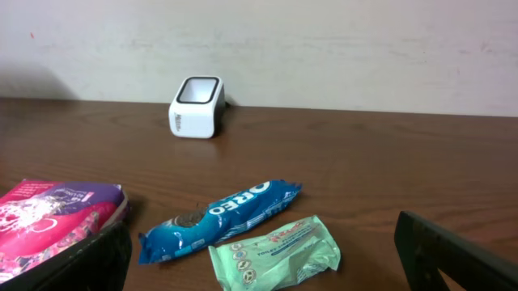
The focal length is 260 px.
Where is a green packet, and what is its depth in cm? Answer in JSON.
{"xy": [267, 262], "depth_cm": 23.5}
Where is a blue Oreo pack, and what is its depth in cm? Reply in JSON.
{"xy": [197, 229], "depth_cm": 27.3}
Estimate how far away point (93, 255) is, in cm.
7.4
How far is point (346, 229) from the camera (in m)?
0.304
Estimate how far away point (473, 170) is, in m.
0.388
